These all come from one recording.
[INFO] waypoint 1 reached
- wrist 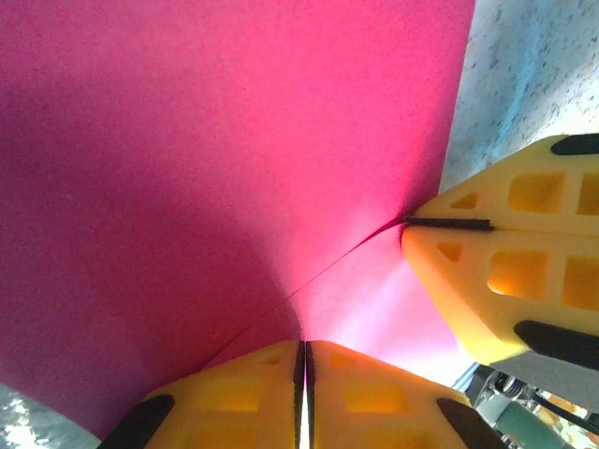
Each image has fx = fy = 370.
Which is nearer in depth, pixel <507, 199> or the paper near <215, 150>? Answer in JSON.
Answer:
{"value": "paper near <215, 150>"}
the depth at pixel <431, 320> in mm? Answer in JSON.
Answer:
{"value_mm": 155}
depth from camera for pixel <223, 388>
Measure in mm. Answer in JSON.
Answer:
{"value_mm": 68}
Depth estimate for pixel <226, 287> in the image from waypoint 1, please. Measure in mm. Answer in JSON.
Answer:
{"value_mm": 68}
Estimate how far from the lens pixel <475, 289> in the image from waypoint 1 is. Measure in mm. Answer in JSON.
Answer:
{"value_mm": 78}
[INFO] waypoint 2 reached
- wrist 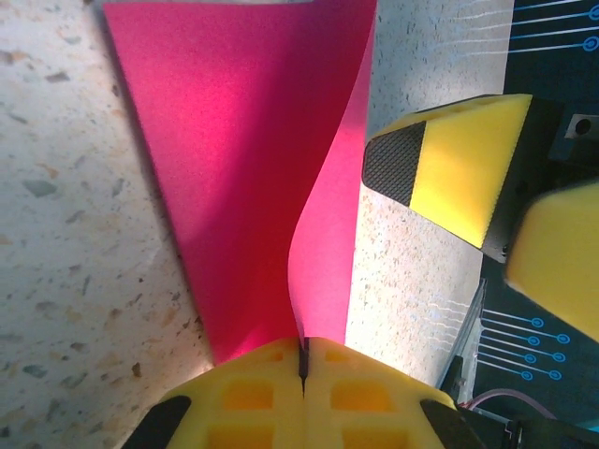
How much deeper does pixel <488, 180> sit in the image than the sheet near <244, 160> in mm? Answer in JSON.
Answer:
{"value_mm": 35}
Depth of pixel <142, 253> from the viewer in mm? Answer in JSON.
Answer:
{"value_mm": 74}
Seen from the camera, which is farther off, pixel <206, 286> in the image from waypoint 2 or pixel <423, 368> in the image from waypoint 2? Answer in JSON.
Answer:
{"value": "pixel <423, 368> in the image from waypoint 2"}
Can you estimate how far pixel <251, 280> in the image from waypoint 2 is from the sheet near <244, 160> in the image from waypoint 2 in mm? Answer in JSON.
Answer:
{"value_mm": 33}
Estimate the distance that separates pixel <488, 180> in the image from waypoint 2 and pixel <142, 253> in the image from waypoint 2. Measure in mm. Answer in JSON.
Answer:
{"value_mm": 115}
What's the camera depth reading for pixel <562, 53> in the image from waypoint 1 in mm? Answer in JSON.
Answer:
{"value_mm": 112}
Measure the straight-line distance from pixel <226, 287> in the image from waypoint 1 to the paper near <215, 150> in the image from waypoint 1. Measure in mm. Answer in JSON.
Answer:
{"value_mm": 27}
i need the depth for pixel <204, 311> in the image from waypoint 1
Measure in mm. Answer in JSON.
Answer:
{"value_mm": 67}
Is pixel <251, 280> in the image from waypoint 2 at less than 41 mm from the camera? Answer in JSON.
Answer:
{"value": false}
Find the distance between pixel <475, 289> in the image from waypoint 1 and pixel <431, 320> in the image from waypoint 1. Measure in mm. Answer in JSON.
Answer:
{"value_mm": 84}
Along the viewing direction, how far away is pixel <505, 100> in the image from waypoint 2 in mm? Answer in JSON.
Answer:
{"value_mm": 122}
